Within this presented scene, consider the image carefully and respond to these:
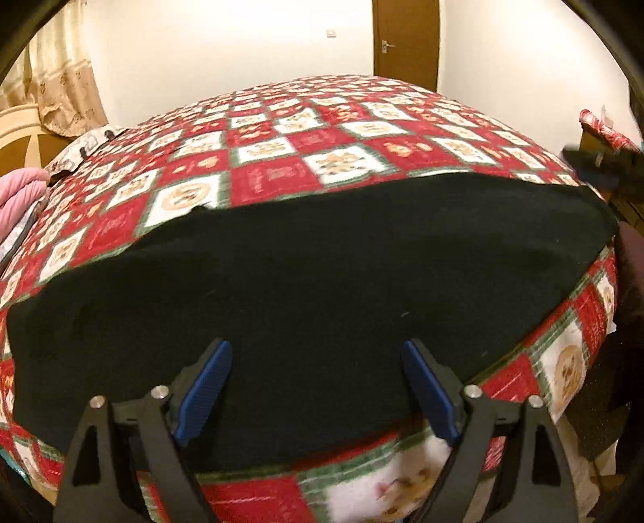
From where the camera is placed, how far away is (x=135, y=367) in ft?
0.324

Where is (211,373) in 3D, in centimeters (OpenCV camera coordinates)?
(-4.0, 3.9, 8.4)

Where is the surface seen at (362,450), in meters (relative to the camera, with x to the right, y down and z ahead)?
(0.022, 0.081, 0.091)

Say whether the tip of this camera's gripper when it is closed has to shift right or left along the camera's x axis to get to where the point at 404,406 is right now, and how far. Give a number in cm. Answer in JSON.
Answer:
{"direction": "right", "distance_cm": 4.0}

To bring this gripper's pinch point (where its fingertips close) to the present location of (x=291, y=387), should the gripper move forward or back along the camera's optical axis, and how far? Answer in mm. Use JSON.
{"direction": "back", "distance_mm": 33}

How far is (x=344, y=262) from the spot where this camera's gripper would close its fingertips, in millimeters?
45

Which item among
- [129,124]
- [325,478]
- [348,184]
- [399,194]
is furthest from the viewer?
[129,124]

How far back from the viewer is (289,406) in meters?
0.092

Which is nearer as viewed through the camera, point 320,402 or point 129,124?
point 320,402

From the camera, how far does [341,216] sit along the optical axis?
0.494 feet

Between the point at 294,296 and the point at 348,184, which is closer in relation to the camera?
the point at 294,296

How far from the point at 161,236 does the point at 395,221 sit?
160 mm

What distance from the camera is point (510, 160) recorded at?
10.69 inches

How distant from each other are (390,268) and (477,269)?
0.196ft

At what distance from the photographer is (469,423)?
0.171 feet

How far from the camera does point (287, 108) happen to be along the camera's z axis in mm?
490

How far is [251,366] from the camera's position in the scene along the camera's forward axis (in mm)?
103

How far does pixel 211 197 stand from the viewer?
0.211 m

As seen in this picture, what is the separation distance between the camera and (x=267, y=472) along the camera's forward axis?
0.086 m

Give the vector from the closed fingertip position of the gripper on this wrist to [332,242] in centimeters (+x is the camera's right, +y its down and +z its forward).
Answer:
(1.0, -5.3, 0.9)

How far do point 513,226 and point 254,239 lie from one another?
19.8cm

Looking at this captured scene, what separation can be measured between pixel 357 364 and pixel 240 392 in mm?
53

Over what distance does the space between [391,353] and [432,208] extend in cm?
11.0

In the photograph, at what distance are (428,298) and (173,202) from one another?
0.235m

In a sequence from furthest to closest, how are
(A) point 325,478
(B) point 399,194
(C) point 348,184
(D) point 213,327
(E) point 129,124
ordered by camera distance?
(E) point 129,124 → (C) point 348,184 → (B) point 399,194 → (D) point 213,327 → (A) point 325,478

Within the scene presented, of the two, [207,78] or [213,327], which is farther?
[207,78]

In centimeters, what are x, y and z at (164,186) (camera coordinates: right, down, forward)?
(-17.9, -10.5, 23.9)
